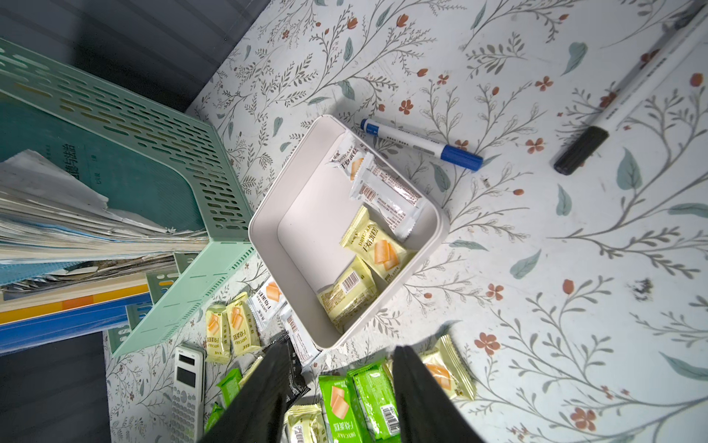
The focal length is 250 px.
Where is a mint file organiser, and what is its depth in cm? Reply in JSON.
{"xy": [183, 160], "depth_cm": 37.3}
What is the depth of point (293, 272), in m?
0.342
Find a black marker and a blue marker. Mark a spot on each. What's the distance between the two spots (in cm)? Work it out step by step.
Black marker: at (578, 149), depth ≈ 20.7 cm
Blue marker: at (417, 143), depth ≈ 27.2 cm
Gap across the image ≈ 11.7 cm
Depth gap = 27.2 - 20.7 = 6.5 cm
Straight-line distance = sqrt(gap across the image^2 + depth gap^2) = sqrt(11.7^2 + 6.5^2) = 13.4 cm
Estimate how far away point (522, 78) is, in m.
0.241
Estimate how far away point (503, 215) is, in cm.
24.0
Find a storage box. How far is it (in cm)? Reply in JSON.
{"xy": [267, 233], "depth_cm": 36.0}
